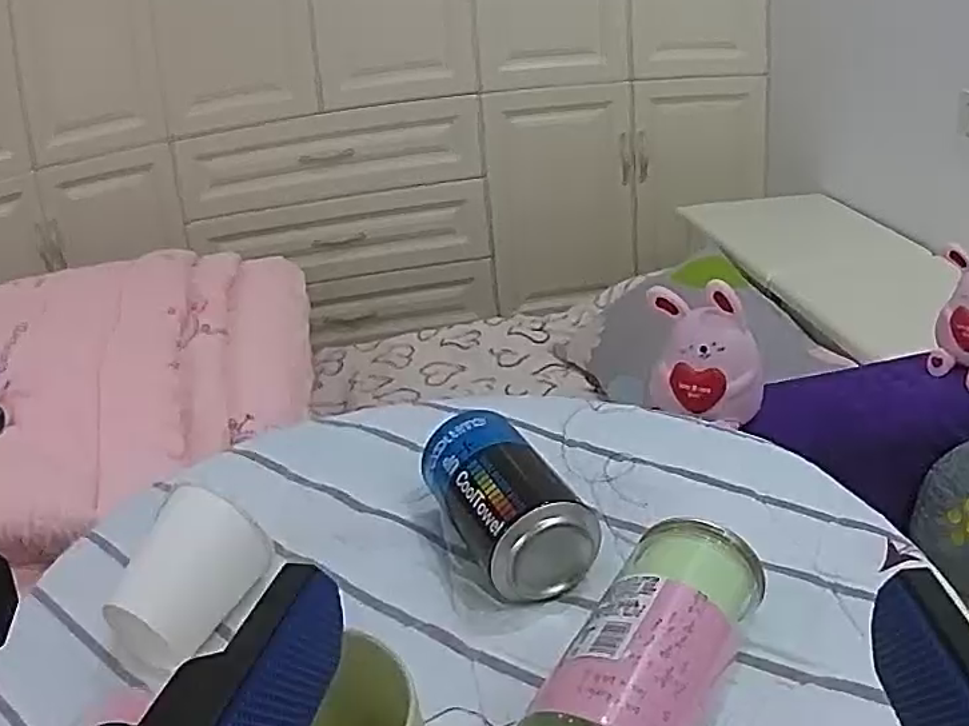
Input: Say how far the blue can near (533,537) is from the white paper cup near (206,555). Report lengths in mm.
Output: About 173 mm apart.
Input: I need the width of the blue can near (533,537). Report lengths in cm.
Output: Maybe 6.2 cm.
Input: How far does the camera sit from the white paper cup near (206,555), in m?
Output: That's 0.387 m.
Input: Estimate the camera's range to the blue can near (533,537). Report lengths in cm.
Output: Approximately 40.5 cm.
